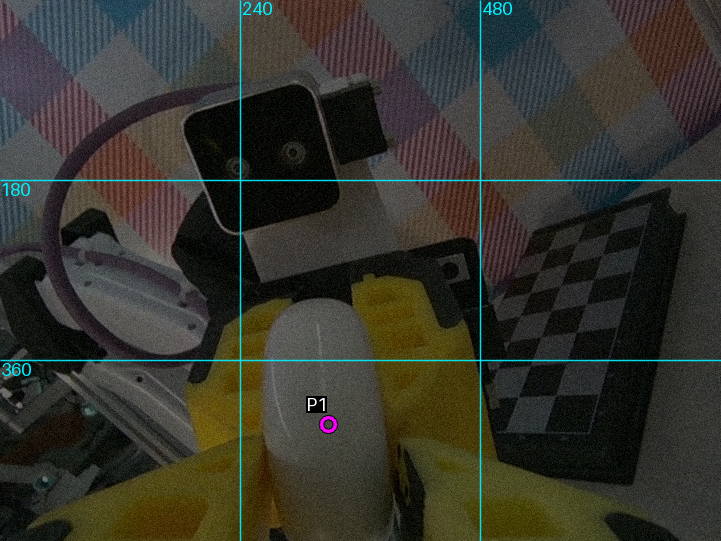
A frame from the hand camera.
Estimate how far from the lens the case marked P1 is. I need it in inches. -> 3.2
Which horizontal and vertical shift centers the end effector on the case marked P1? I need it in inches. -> left by 0.1, then up by 0.6
